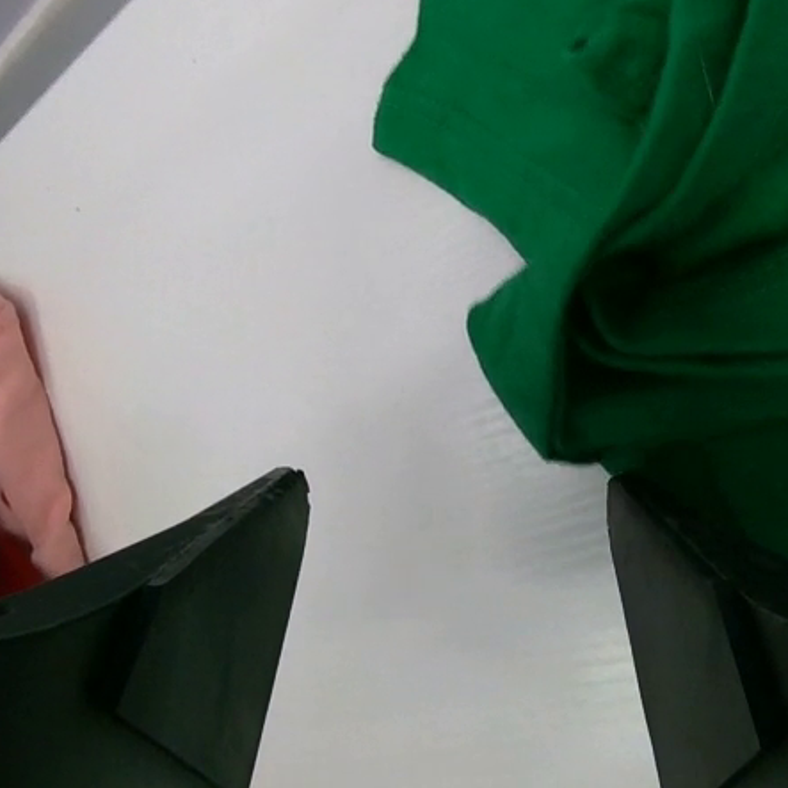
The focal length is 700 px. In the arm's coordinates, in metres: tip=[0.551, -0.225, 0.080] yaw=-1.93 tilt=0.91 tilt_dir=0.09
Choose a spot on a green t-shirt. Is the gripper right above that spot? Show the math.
Green t-shirt: pixel (762, 178)
Going straight down, the gripper lands at: (553, 442)
Offset right in the picture ~ 0.060 m
Offset up in the picture ~ 0.058 m
Picture right, in the arm's axes = (cos(yaw), sin(yaw)) = (cos(-1.93), sin(-1.93)) = (-0.352, -0.936)
Picture up, in the arm's axes = (-sin(yaw), cos(yaw)) = (0.936, -0.352)
Move = offset right * picture right + offset up * picture up = 0.060 * (-0.352, -0.936) + 0.058 * (0.936, -0.352) = (0.033, -0.077) m
Goal = tip + move = (0.551, -0.225) + (0.033, -0.077) = (0.584, -0.302) m
Length of the move = sqrt(0.033**2 + (-0.077)**2) = 0.084 m
Lined up (within 0.02 m)? 0.084 >= 0.02, so no
